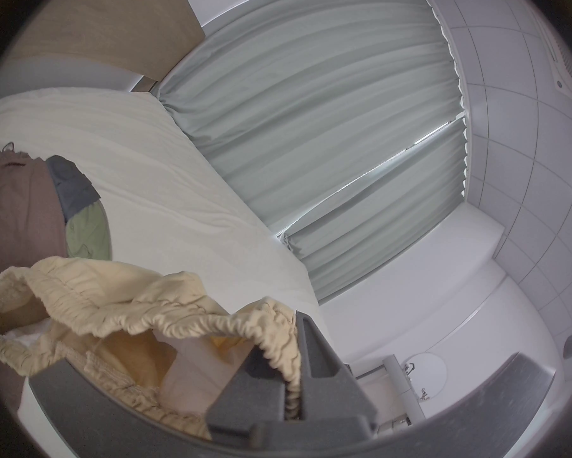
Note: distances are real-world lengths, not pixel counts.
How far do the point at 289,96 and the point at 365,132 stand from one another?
619 millimetres

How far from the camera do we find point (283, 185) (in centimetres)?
121.7

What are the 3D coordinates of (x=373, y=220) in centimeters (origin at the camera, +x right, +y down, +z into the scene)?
(90.1, -8.6, 156.8)

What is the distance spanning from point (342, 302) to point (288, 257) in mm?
1254

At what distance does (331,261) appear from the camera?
1807 millimetres

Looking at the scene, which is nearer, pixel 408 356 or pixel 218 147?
pixel 218 147

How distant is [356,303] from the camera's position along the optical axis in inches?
77.82

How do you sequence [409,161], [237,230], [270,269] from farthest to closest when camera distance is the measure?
[409,161]
[270,269]
[237,230]

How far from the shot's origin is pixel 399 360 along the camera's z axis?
1.469m

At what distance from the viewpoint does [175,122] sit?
2.605ft

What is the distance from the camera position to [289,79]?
809 millimetres

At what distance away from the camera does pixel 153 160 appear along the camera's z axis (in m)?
0.479

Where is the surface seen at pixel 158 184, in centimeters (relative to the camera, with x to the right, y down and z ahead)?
(-42.6, -14.8, 45.6)

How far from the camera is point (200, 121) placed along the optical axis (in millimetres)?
849

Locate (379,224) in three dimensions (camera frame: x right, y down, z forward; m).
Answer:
(1.010, -0.045, 1.622)

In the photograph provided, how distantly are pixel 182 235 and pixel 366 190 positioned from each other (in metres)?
1.414

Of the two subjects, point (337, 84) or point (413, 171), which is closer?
point (337, 84)

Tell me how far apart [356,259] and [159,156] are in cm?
194.0

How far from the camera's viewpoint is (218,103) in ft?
2.674

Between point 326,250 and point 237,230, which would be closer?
point 237,230

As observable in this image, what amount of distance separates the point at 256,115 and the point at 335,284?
1946mm

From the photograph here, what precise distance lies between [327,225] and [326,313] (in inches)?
53.68

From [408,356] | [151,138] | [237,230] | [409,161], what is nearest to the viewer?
[151,138]
